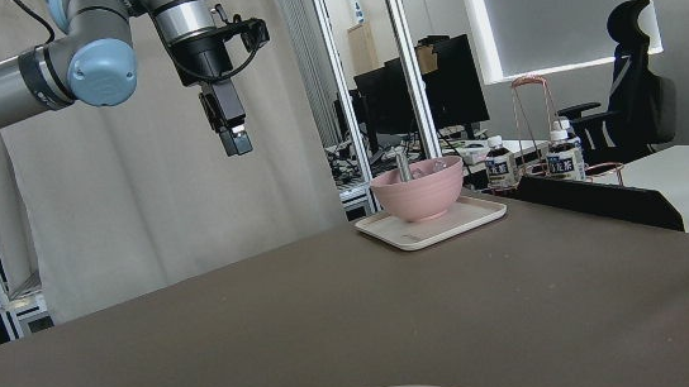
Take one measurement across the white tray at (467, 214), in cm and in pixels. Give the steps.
Real span ≈ 26.1 cm
Edge pixels: (371, 236), (505, 210)
Span in pixels = sqrt((505 - 371)^2 + (236 - 210)^2) = 136 px
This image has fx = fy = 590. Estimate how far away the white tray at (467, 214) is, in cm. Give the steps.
Depth = focal length * real span / span in pixels = 590 * 26.1 / 136 = 113.2 cm
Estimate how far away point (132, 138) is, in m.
1.800
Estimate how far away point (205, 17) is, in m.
0.725
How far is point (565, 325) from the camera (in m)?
0.617
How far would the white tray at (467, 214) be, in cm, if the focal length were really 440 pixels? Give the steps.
Depth = focal length * real span / span in pixels = 440 * 26.1 / 136 = 84.4 cm
